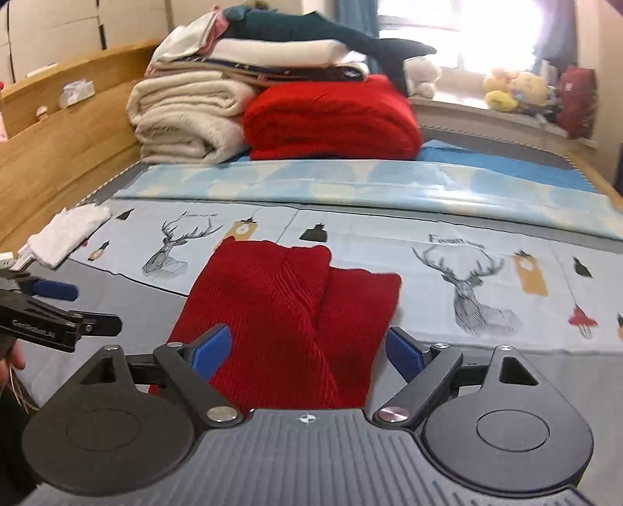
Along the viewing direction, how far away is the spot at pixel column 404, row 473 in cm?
It's 4.0 centimetres away.
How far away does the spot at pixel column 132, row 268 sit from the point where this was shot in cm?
Maybe 57.3 centimetres.
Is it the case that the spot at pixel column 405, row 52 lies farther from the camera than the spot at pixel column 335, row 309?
yes
